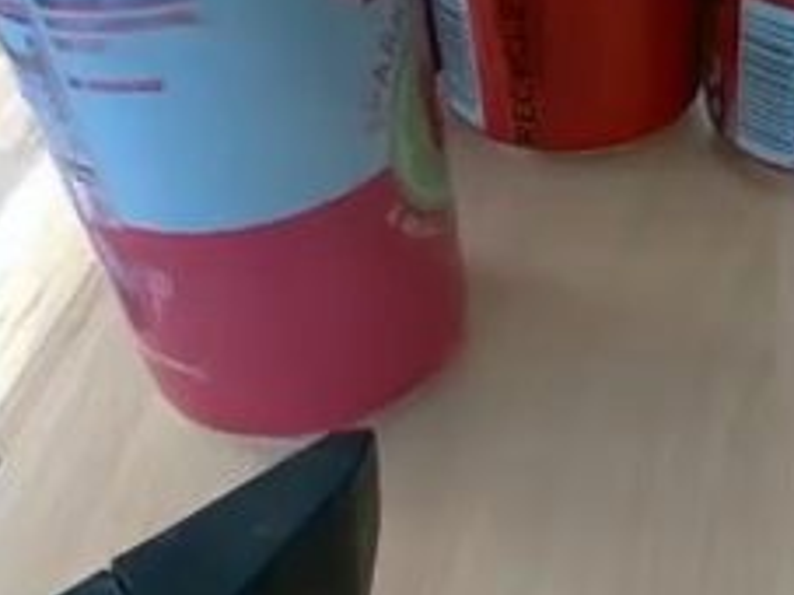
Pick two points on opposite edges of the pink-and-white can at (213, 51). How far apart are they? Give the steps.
True size ≈ 6.3 cm
Edges: (19, 85), (426, 14)
Size in the image = sqrt((426 - 19)^2 + (85 - 14)^2) = 413 px
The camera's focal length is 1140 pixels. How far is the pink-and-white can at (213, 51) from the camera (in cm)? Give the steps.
Depth = focal length * true size / size in the image = 1140 * 6.3 / 413 = 17.4 cm
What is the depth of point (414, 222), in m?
0.20
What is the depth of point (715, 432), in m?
0.21
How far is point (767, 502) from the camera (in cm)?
20.1
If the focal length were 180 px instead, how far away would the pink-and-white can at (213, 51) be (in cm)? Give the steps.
Depth = focal length * true size / size in the image = 180 * 6.3 / 413 = 2.7 cm
